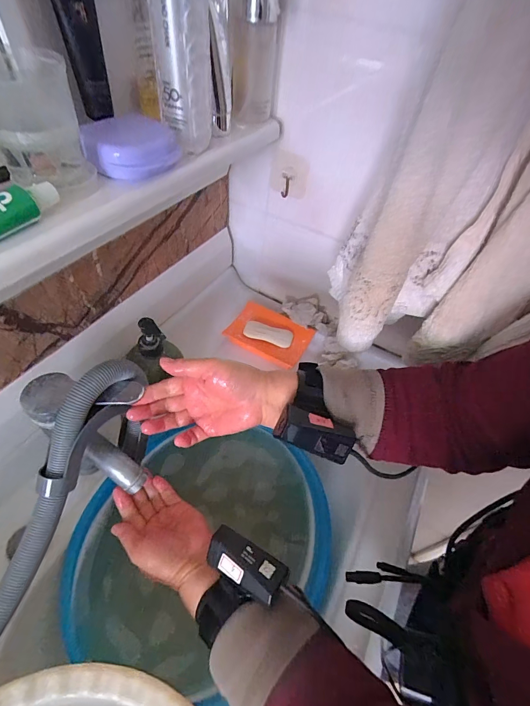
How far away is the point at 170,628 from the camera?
0.363 meters

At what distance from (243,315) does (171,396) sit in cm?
28.7

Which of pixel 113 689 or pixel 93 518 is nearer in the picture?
pixel 113 689

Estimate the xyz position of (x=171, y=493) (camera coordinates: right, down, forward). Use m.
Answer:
(-0.109, 0.164, 0.397)

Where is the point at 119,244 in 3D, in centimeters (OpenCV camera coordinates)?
(-17.8, -13.2, 41.4)

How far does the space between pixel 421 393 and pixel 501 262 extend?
5.34 inches

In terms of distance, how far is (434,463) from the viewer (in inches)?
13.34

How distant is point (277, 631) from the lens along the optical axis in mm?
264

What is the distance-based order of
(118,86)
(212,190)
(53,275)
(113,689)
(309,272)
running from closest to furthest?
(113,689) → (53,275) → (118,86) → (212,190) → (309,272)

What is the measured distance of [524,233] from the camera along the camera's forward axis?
283 millimetres

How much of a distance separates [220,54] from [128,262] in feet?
0.802

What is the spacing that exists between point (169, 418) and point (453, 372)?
288 mm

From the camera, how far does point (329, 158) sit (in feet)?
2.430

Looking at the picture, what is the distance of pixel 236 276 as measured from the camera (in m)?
0.667

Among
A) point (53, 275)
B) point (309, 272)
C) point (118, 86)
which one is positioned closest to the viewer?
point (53, 275)

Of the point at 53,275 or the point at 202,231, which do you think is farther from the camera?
the point at 202,231

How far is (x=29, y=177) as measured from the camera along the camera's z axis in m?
0.252

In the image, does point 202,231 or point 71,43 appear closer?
point 71,43

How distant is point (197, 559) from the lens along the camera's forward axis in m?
0.329

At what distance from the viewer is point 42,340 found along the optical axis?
376mm

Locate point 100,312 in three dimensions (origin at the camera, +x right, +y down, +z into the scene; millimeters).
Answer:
(-208, -51, 431)

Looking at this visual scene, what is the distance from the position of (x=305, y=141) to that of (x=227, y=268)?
0.293 meters

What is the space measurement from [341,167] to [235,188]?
37.6 centimetres
